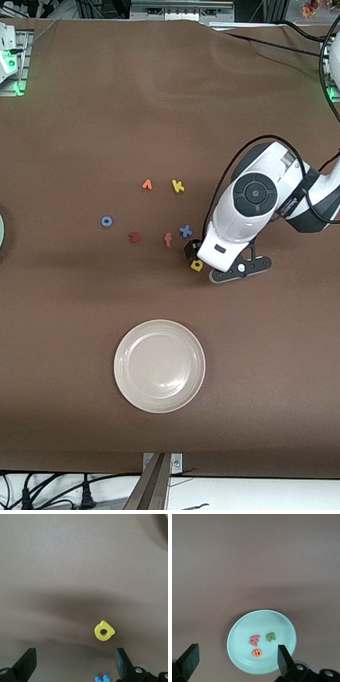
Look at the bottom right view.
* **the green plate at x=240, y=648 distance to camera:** 39.1 centimetres
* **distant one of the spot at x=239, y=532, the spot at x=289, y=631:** The spot at x=289, y=631
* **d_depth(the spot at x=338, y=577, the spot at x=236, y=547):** 6.4 centimetres
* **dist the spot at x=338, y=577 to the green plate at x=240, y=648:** 35.2 centimetres
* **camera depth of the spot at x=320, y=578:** 39.6 centimetres
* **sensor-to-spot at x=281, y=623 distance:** 39.4 centimetres
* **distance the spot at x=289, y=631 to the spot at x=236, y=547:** 27.5 centimetres
